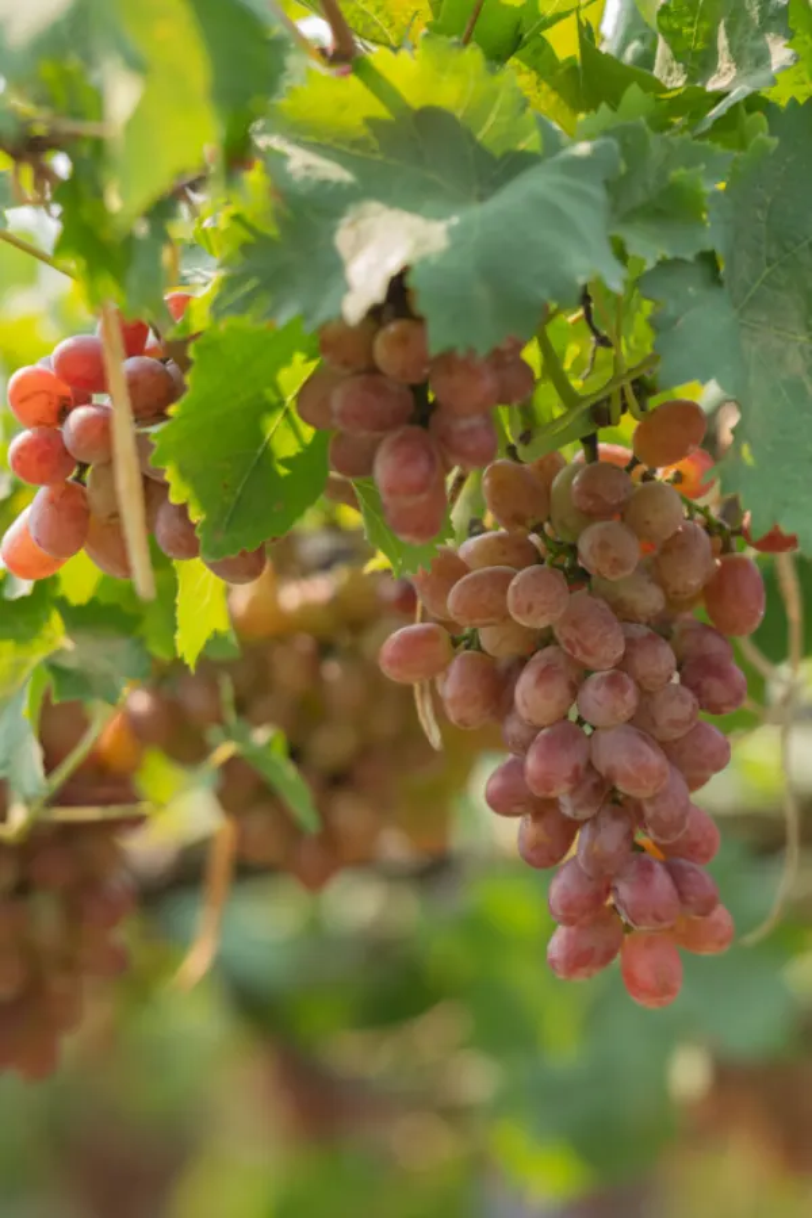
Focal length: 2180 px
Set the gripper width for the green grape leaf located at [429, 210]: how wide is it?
approx. 98 millimetres
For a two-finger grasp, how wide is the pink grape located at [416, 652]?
approx. 18 millimetres
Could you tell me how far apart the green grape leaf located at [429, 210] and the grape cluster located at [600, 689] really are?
approx. 151 millimetres
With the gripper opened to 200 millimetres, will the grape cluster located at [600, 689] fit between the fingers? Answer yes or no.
yes
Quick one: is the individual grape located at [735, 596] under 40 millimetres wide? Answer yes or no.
yes
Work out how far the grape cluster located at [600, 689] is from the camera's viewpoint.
approx. 638 millimetres
